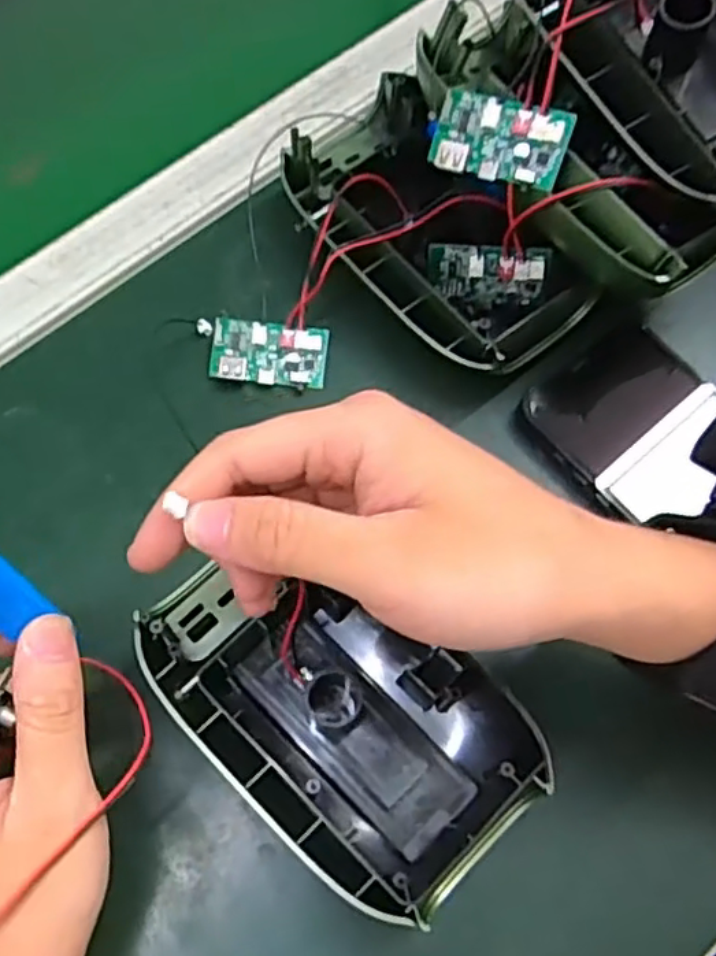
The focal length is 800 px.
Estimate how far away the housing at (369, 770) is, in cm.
32.0
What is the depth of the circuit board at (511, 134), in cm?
33.2
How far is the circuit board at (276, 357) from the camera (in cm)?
39.0
